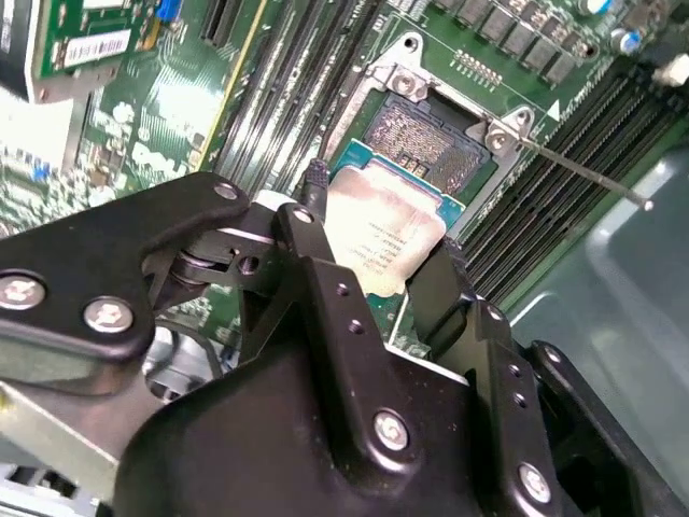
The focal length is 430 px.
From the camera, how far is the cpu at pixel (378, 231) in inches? 5.7 inches
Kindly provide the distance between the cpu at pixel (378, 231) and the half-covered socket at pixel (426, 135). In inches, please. 2.4 inches
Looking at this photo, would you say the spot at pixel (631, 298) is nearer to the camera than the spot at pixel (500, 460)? no
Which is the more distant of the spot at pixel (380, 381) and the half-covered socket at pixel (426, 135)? the half-covered socket at pixel (426, 135)
